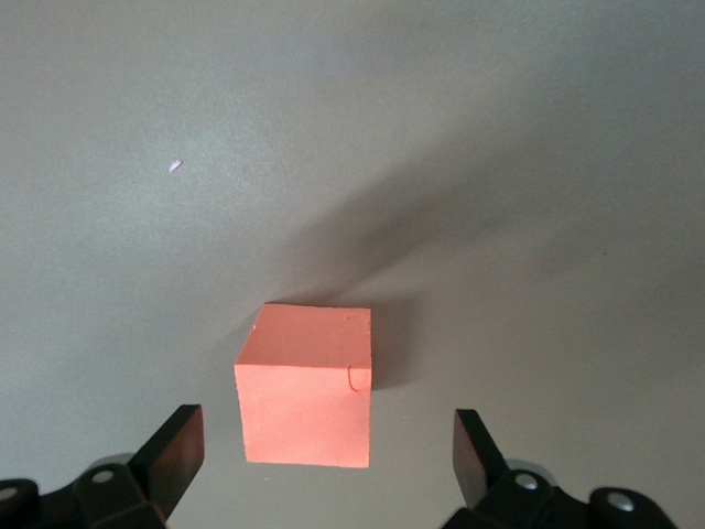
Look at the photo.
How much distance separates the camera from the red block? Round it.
roughly 8 in

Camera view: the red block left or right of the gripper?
left

